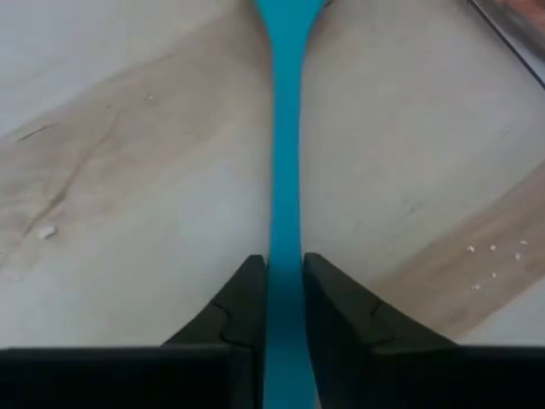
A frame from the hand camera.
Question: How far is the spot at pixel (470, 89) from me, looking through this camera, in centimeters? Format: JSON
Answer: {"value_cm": 12.9}

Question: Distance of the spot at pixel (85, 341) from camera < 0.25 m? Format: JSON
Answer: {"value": true}

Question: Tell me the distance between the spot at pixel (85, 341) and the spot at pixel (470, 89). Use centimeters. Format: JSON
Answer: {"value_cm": 15.0}

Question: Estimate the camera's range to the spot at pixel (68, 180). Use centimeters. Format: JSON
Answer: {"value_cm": 11.7}

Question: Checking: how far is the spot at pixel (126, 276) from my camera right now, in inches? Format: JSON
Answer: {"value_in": 4.4}

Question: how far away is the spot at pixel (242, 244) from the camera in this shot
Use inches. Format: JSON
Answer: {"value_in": 4.6}

